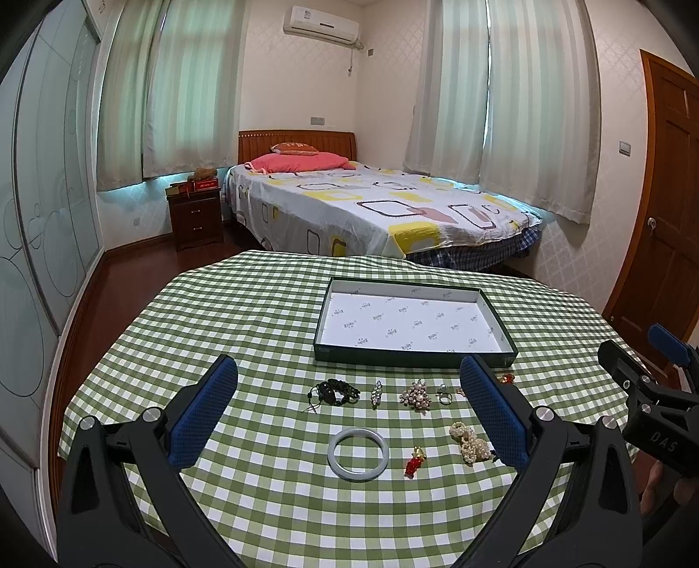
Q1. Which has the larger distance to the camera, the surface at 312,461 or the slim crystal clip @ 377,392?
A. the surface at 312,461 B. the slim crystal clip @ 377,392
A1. B

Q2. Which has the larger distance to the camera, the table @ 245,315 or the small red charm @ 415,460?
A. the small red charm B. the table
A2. B

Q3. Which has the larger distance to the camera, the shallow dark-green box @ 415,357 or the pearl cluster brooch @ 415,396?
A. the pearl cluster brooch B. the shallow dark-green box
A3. B

